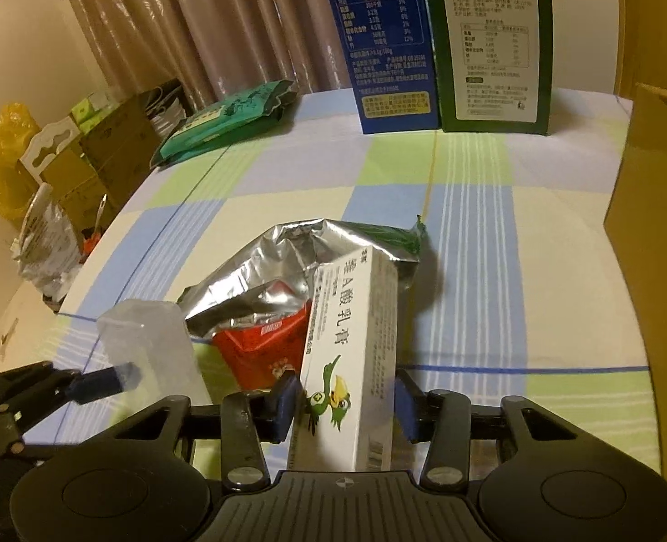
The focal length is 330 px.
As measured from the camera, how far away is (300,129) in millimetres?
431

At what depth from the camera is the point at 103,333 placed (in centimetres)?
16.5

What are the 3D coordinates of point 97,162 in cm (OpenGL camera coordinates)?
(-72.8, 34.7, -82.8)

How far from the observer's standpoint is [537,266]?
0.210 m

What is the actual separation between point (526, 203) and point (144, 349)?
293 millimetres

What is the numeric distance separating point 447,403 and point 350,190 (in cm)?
25.4

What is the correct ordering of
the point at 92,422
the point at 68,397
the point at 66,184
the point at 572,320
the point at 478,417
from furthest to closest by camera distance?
the point at 66,184 > the point at 92,422 > the point at 572,320 > the point at 68,397 > the point at 478,417

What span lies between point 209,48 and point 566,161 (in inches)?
55.44

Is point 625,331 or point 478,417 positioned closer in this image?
point 478,417

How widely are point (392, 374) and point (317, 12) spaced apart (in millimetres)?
1311

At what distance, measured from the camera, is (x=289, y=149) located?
400mm

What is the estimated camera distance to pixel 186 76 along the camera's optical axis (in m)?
1.201

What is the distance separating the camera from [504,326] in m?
0.189

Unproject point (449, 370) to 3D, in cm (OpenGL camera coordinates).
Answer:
(6.7, -5.6, -18.2)

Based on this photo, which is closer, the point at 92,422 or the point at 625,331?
the point at 625,331

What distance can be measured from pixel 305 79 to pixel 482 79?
109.8 centimetres

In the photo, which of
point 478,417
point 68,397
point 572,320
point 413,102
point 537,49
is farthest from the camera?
point 413,102

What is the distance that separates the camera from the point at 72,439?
0.206 metres

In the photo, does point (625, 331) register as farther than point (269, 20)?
No

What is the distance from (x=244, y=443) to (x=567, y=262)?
9.35 inches

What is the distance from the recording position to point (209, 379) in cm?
21.8

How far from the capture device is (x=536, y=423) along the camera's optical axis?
71 millimetres

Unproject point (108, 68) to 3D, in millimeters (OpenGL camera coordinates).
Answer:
(-1135, 1045, -1215)
